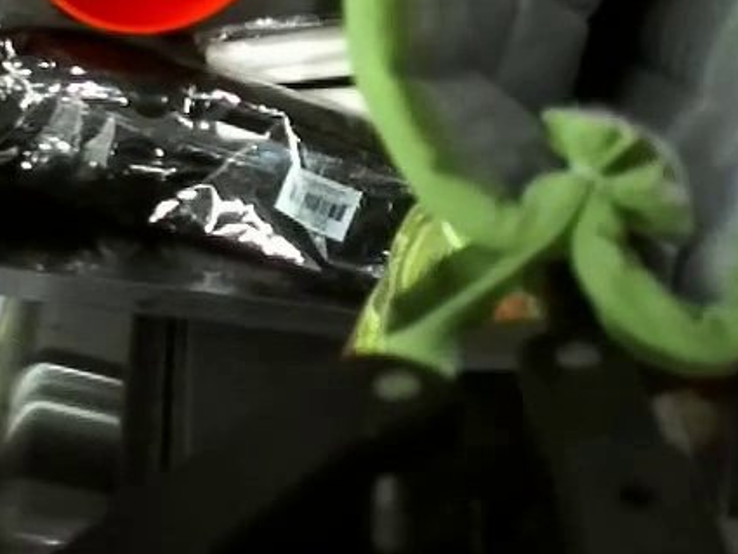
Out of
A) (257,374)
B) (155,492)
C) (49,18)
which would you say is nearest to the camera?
(155,492)

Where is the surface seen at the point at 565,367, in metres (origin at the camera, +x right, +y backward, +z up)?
(0.019, -0.127, -0.009)

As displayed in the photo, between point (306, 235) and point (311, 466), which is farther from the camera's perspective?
point (306, 235)

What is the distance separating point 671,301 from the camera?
0.427 ft

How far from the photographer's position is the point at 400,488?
11.4 centimetres

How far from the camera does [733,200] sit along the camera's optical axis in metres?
0.134

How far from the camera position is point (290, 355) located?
1.715 feet

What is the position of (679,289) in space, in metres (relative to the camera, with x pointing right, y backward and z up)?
(0.033, -0.136, -0.001)

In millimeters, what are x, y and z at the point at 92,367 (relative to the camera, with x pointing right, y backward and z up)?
(-121, -568, -39)

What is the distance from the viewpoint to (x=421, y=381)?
0.120 metres

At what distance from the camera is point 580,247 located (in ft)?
0.438

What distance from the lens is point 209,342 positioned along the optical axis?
53.6 cm

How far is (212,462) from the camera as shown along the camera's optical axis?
0.361 ft

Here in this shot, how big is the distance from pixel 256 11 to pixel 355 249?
0.097m

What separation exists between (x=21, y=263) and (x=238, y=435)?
377 millimetres

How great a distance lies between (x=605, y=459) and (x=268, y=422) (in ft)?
0.101

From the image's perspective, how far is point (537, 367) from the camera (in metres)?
0.128

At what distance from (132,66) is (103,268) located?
0.249 ft

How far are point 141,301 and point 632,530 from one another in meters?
0.395

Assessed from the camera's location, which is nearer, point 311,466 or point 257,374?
point 311,466

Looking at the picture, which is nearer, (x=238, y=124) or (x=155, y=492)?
(x=155, y=492)

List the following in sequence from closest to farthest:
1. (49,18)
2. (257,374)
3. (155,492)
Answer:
(155,492) < (49,18) < (257,374)

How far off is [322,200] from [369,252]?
2.7 centimetres
